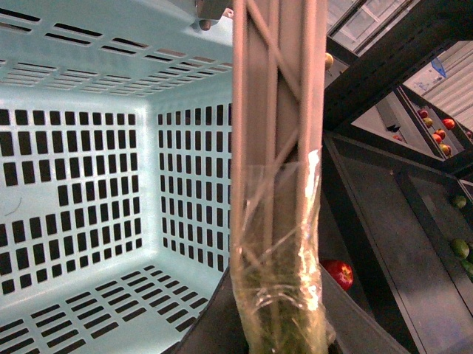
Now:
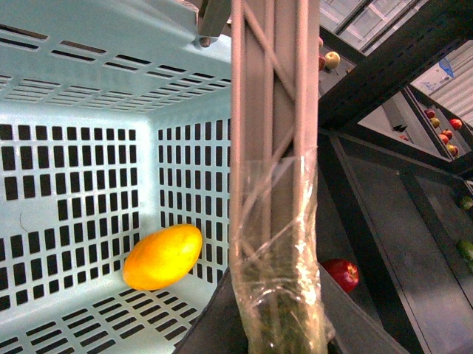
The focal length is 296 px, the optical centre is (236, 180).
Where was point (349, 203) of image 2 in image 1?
[343, 203]
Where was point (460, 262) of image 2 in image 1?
[453, 260]
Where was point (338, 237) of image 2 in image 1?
[332, 237]
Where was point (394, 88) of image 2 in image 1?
[386, 88]
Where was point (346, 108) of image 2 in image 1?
[339, 109]
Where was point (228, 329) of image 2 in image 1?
on the gripper
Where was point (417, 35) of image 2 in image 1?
[408, 36]
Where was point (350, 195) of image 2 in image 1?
[344, 195]
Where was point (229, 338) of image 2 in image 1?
on the gripper
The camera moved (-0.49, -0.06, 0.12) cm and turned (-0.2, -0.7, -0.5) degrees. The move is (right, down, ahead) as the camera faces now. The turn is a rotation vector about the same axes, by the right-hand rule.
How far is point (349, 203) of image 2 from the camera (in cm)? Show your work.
Match in image 1: (343, 203)
Lens distortion: small
With the camera's turn undone = (343, 203) rotated by (0.2, 0.7, 0.5) degrees = (347, 203)
Parallax in x = 347 - 349 = -2 px, too small to triangulate
Depth by eye ≈ 84.7 cm
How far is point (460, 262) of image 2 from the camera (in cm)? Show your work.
Match in image 1: (453, 260)
Lens distortion: small
With the camera's turn undone = (453, 260) rotated by (0.2, 0.7, 0.5) degrees = (458, 262)
Parallax in x = 458 - 460 = -2 px, too small to triangulate
Depth by eye ≈ 104.1 cm
